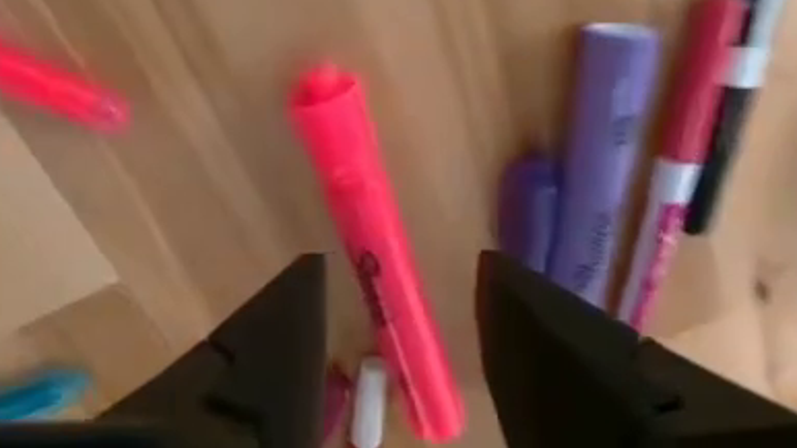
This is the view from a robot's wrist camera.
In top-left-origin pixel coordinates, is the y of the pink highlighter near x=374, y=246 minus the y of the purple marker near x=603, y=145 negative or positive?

Positive

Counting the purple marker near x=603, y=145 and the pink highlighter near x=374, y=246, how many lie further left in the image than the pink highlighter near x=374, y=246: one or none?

None

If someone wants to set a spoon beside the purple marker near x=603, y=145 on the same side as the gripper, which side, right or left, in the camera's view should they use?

Left

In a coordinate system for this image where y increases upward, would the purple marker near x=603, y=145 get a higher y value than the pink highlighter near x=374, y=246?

Yes

